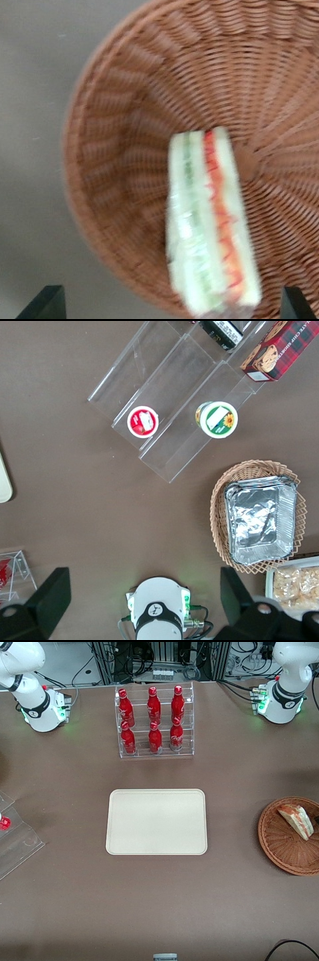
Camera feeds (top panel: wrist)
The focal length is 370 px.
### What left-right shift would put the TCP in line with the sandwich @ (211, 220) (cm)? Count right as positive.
1.9

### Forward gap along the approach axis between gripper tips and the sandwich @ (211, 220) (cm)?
10.5

